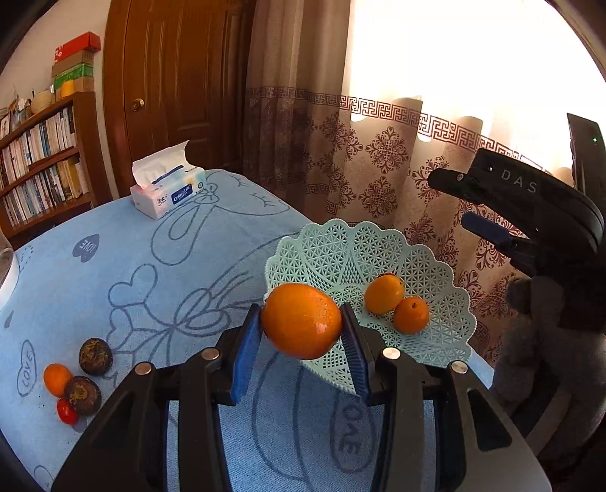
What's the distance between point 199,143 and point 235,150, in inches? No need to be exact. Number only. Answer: 8
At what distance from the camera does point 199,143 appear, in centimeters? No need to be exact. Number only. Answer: 111
